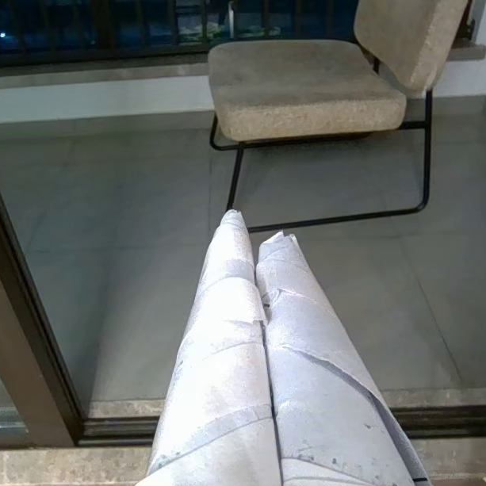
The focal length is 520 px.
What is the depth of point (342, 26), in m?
2.11
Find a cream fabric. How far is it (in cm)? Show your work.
Position in the image: (298, 88)
Edge pixels: (212, 93), (385, 81)
Size in pixels = sqrt((385 - 212)**2 + (93 - 81)**2) = 173 px
True size ~ 52.3 cm
Distance from the camera = focal length * true size / size in pixels = 520 * 52.3 / 173 = 157.2 cm
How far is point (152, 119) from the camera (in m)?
2.25
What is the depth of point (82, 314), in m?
1.47
